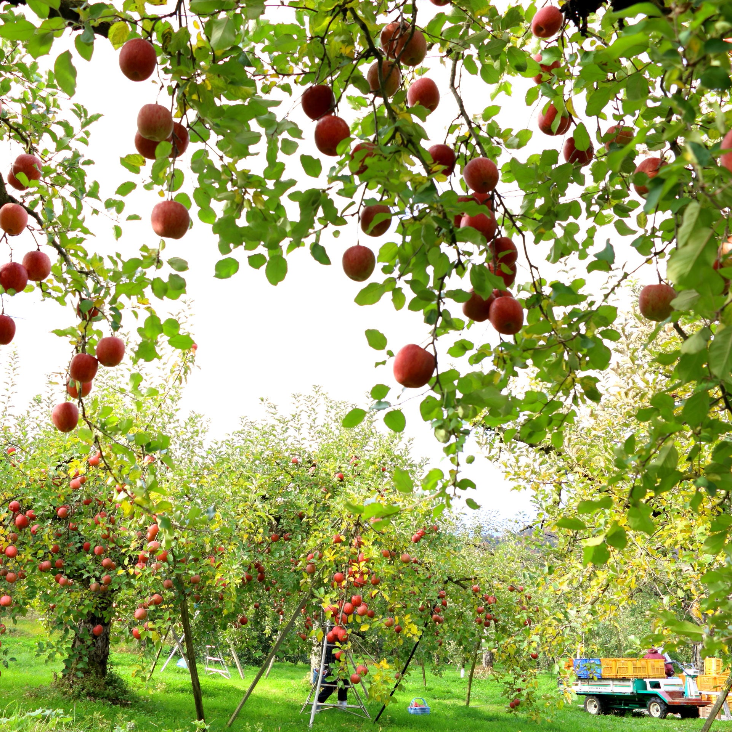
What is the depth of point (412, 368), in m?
1.506
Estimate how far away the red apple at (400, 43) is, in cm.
176.6
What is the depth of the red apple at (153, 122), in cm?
151.6
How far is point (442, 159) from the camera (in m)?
1.754
